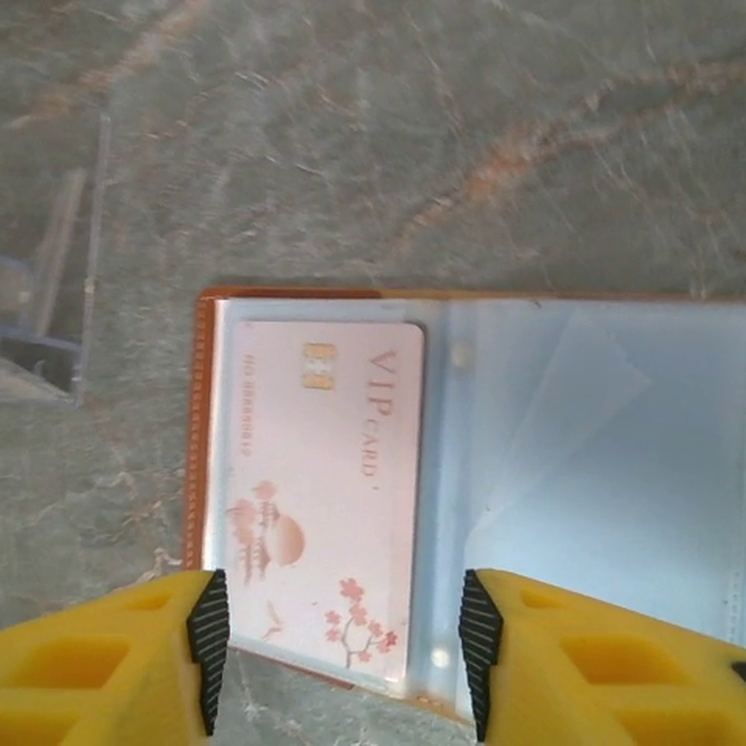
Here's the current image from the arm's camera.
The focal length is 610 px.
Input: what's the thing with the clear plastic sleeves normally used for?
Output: It's normally used to hold and protect cards.
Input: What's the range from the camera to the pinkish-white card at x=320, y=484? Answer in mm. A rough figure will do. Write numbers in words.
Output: one hundred fifty-four millimetres
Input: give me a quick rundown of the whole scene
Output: Two yellow gripper fingers with black ribbed pads reach in from the bottom, over an open brown-edged holder with clear sleeves. A pale pink card with a floral design sits on the left side of the holder. It all rests on a grey-green marbled surface, with a clear plastic item partly visible at the left edge.
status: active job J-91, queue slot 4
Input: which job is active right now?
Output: The active job is J-91.
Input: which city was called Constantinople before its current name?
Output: Istanbul was formerly called Constantinople.
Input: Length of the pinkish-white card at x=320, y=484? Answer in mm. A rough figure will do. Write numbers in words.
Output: eighty-seven millimetres
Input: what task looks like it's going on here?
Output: It looks like the gripper is being used to put a card into the holder or take one out, though the photo doesn't show which.
